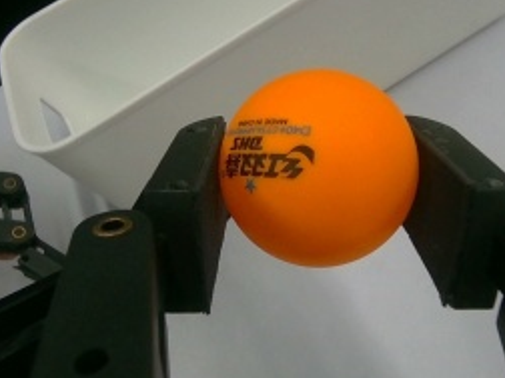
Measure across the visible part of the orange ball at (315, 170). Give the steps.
True span ≈ 4.0 cm
Edges: (249, 237), (388, 98)
Span in the image = √((388 − 249)² + (237 − 98)²) = 197 px
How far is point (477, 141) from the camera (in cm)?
22.8
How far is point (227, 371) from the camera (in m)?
0.199
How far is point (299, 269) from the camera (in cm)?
21.6
